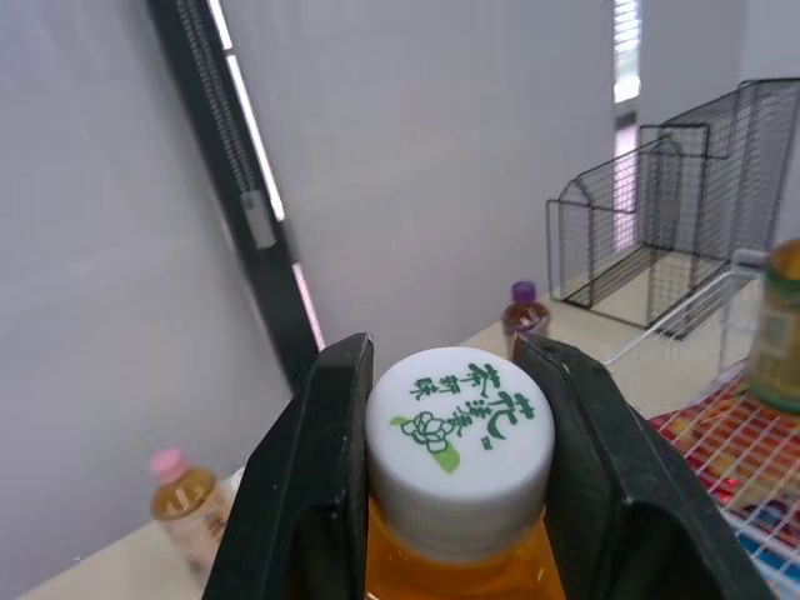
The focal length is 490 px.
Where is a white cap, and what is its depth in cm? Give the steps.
Location: (459, 424)
Edges: (459, 348), (459, 561)
Size in pixels = 561 - 348 = 213 px
True size ≈ 3.4 cm
Depth = focal length * true size / size in pixels = 490 * 3.4 / 213 = 7.8 cm
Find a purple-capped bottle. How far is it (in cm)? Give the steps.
Location: (526, 318)
Edges: (503, 322), (548, 315)
Size in pixels = sqrt((548 - 503)^2 + (322 - 315)^2) = 46 px
True size ≈ 5.5 cm
Depth = focal length * true size / size in pixels = 490 * 5.5 / 46 = 58.6 cm
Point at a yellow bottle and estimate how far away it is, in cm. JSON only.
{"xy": [190, 505], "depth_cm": 43.4}
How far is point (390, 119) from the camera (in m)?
0.765
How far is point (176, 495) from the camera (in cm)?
43.4
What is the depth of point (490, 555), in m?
0.072
